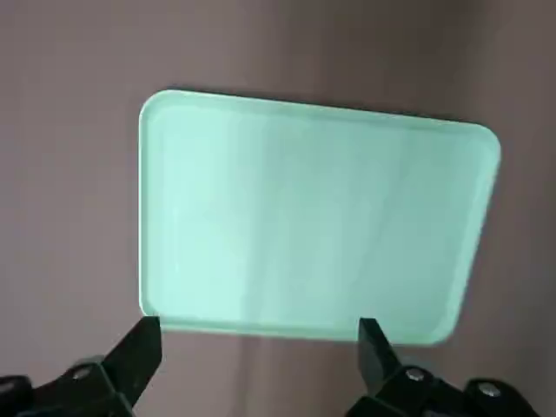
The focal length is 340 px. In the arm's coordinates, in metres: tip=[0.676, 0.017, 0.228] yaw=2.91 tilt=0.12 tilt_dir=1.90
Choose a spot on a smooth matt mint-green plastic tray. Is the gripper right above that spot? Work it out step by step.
Smooth matt mint-green plastic tray: at (296, 221)
Where the gripper would land: (262, 211)
Gap right in the image ~ 0.039 m
Gap up in the image ~ -0.011 m
Image right, in the arm's axes = (cos(yaw), sin(yaw)) = (cos(2.91), sin(2.91)) = (-0.973, 0.230)
Image up, in the arm's axes = (-sin(yaw), cos(yaw)) = (-0.230, -0.973)
Move = gap right * image right + gap up * image up = 0.039 * (-0.973, 0.230) + (-0.011) * (-0.230, -0.973) = (-0.035, 0.020) m
Target = tip + move = (0.676, 0.017) + (-0.035, 0.020) = (0.641, 0.037) m
Length of the move = sqrt((-0.035)**2 + 0.020**2) = 0.040 m
Lined up (within 0.02 m)? 0.040 >= 0.02, so no
